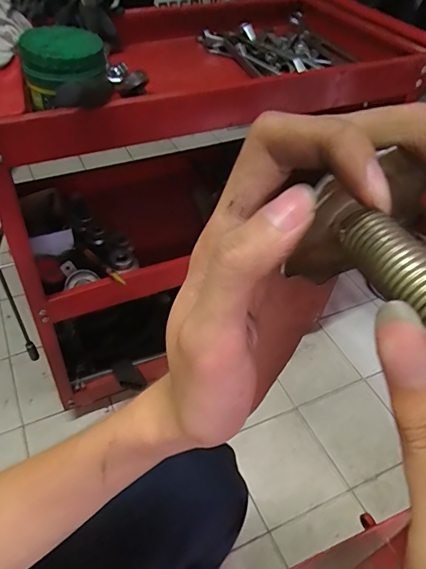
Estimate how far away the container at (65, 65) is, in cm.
52.0
